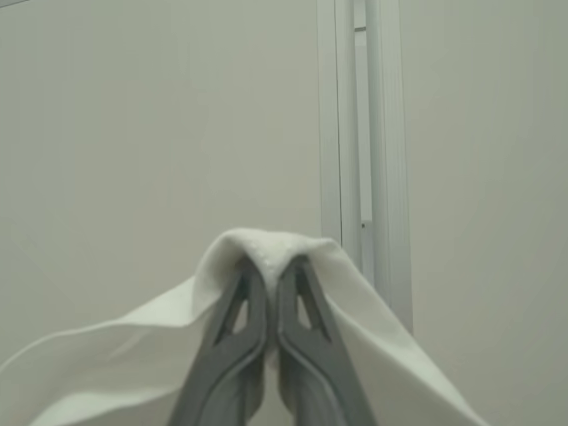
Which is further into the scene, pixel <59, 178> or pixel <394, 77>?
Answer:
pixel <59, 178>
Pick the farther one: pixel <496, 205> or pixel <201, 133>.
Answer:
pixel <201, 133>
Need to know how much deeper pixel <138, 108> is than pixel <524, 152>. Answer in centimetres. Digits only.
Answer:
10.6
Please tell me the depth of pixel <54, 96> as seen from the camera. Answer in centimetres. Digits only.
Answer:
54.9
